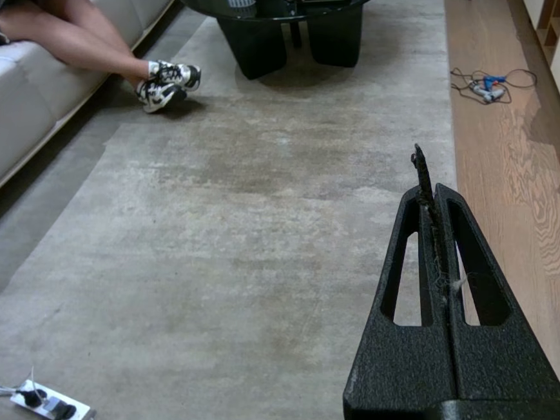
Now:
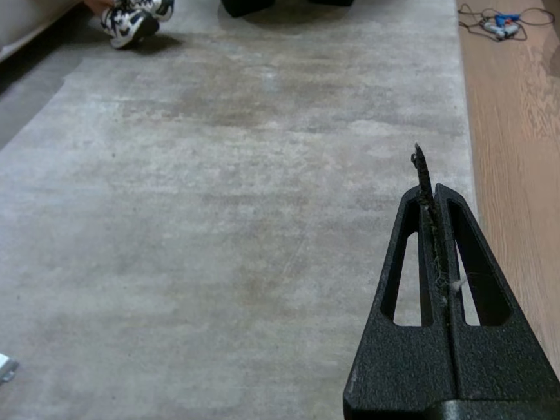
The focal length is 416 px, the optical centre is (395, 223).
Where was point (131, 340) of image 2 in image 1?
[183, 391]
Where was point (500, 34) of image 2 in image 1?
[487, 98]
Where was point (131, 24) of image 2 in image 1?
[164, 96]
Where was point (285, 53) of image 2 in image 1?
[297, 117]
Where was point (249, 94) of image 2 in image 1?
[267, 160]
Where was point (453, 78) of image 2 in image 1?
[445, 143]
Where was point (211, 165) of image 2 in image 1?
[238, 231]
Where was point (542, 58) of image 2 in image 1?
[523, 122]
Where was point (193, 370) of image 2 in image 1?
[234, 416]
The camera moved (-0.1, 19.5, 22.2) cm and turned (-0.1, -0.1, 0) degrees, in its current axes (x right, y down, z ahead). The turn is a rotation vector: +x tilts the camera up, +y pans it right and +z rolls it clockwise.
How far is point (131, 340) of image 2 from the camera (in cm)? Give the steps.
In image 1: (183, 391)
Lens distortion: small
Corrected for the turn = (183, 391) rotated by (0.1, 0.1, 0) degrees = (184, 390)
Parallax in x = 184 - 131 = 53 px
Pixels from centre = 184 - 395 = -211 px
Depth = (focal length * move right - pixels from centre * move ahead) / parallax = (416 * (-0.1) - (-211) * 22.2) / 53 = (-41.6 - (-4684.2)) / 53 = 4642.6 / 53 = 87.6 cm
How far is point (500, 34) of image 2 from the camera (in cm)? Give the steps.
In image 1: (487, 98)
Lens distortion: small
Corrected for the turn = (487, 98) rotated by (0.1, 0.1, 0) degrees = (488, 97)
Parallax in y = 97 - 34 = 63 px
Pixels from centre = 97 - 223 = -126 px
Depth = (focal length * move down - pixels from centre * move ahead) / parallax = (416 * 19.5 - (-126) * 22.2) / 63 = (8112 - (-2797.2)) / 63 = 10909.2 / 63 = 173.2 cm
